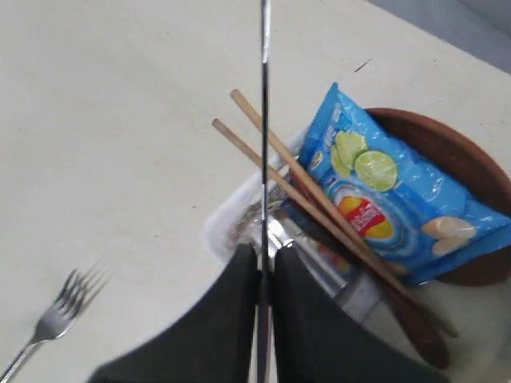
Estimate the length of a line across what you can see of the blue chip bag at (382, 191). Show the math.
Physical size ~ 13.0 cm
Endpoints: (307, 133), (469, 260)
Size in the image = sqrt((469 - 307)**2 + (260 - 133)**2) = 206 px
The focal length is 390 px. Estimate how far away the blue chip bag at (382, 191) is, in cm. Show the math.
Depth = focal length * physical size / size in the image = 390 * 13.0 / 206 = 24.6 cm
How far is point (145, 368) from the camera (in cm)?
5.5
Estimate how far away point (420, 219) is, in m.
0.241
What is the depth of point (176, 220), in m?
0.360
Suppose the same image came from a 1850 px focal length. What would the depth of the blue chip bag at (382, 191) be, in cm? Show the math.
Depth = focal length * physical size / size in the image = 1850 * 13.0 / 206 = 116.7 cm
